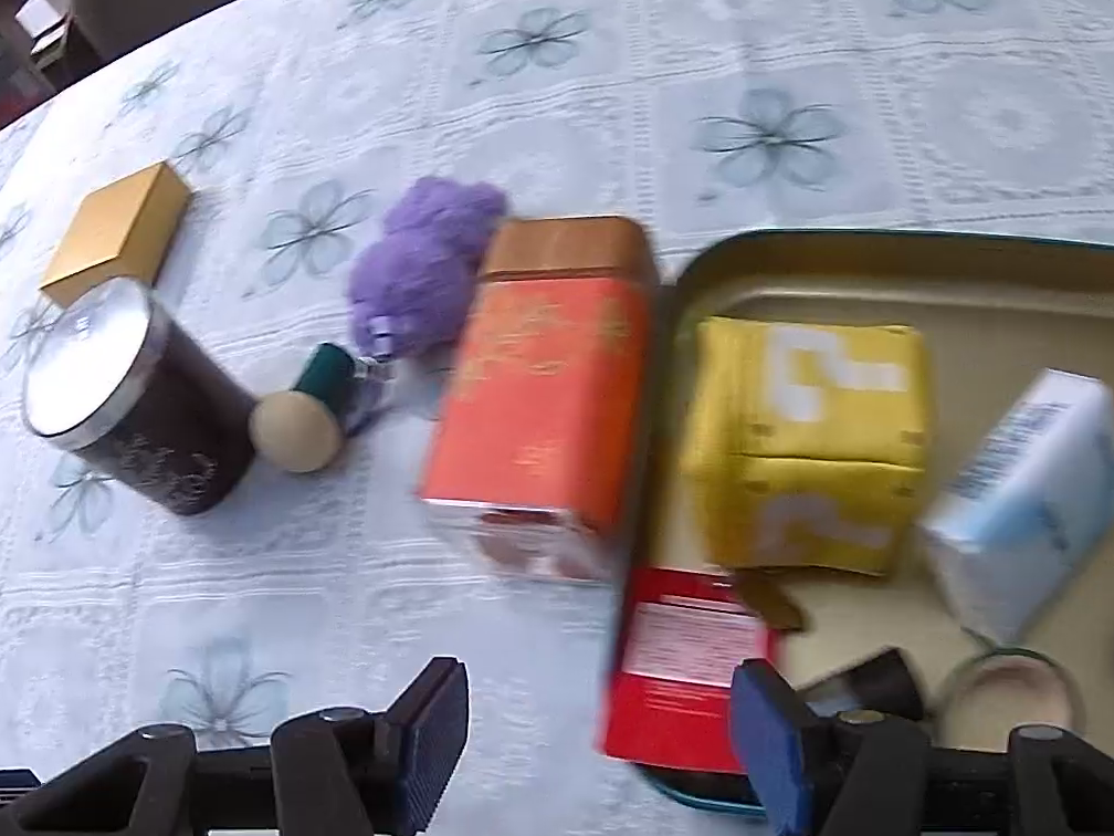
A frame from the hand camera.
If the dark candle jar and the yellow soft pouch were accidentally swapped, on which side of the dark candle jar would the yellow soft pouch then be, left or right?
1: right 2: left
2
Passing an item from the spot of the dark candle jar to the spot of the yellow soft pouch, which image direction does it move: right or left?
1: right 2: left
1
